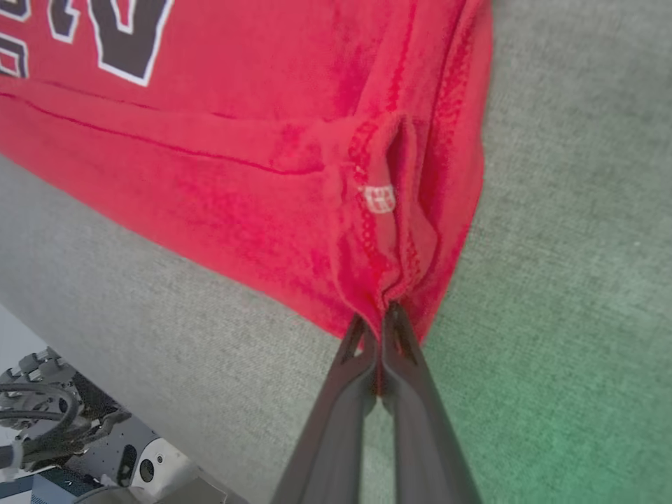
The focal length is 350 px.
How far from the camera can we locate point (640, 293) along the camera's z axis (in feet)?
0.28

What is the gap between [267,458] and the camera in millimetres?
129

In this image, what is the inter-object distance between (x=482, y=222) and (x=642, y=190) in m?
0.04

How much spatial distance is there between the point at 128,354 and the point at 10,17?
0.614 feet

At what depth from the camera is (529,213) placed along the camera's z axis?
3.86 inches

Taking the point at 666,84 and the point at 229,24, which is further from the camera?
the point at 229,24

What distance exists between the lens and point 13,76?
19.8 centimetres

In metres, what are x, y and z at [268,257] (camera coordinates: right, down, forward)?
(-0.025, 0.002, 0.135)

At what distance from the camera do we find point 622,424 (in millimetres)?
82

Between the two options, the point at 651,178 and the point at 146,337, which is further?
the point at 146,337

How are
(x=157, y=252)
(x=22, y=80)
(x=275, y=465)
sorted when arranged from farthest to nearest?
(x=22, y=80) → (x=157, y=252) → (x=275, y=465)

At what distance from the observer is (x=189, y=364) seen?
148mm

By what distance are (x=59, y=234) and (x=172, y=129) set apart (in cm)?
8.9

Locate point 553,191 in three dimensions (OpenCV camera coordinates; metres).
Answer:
(0.064, -0.018, 0.096)

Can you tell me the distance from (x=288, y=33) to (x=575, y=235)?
121 millimetres

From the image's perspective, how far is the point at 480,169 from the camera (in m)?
0.10

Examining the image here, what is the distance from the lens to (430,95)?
0.353 ft

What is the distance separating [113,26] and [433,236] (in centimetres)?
17.1

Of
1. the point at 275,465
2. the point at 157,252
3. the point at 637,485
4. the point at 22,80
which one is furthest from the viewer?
the point at 22,80

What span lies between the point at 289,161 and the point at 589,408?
125 millimetres

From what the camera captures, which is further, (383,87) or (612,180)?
(383,87)

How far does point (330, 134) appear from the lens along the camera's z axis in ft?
0.40

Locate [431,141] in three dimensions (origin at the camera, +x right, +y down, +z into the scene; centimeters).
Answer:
(3.0, -3.5, 10.8)
